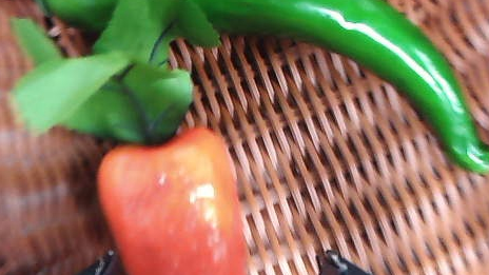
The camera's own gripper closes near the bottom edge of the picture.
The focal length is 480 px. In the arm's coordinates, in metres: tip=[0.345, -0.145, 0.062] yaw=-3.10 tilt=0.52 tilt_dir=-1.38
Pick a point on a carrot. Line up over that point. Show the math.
Carrot: pixel (182, 267)
Where the gripper would land: (231, 262)
Offset right in the picture ≈ -0.011 m
Offset up in the picture ≈ 0.000 m
Picture right, in the arm's axes = (cos(yaw), sin(yaw)) = (cos(-3.10), sin(-3.10)) = (-0.999, -0.042)
Picture up, in the arm's axes = (-sin(yaw), cos(yaw)) = (0.042, -0.999)
Move = offset right · picture right + offset up · picture up = -0.011 · (-0.999, -0.042) + 0.000 · (0.042, -0.999) = (0.011, 0.000) m
New position = tip + move = (0.345, -0.145) + (0.011, 0.000) = (0.356, -0.145) m
Distance to move = √(0.011² + 0.000²) = 0.011 m
Lined up before moving (within 0.02 m)? 0.011 < 0.02, so yes
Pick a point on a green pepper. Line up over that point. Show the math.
Green pepper: pixel (276, 1)
Where the gripper would land: (231, 262)
Offset right in the picture ≈ 0.019 m
Offset up in the picture ≈ 0.086 m
Picture right, in the arm's axes = (cos(yaw), sin(yaw)) = (cos(-3.10), sin(-3.10)) = (-0.999, -0.042)
Picture up, in the arm's axes = (-sin(yaw), cos(yaw)) = (0.042, -0.999)
Move = offset right · picture right + offset up · picture up = 0.019 · (-0.999, -0.042) + 0.086 · (0.042, -0.999) = (-0.015, -0.087) m
New position = tip + move = (0.345, -0.145) + (-0.015, -0.087) = (0.330, -0.232) m
Distance to move = √((-0.015)² + (-0.087)²) = 0.088 m
Lined up before moving (within 0.02 m)? 0.088 ≥ 0.02, so no
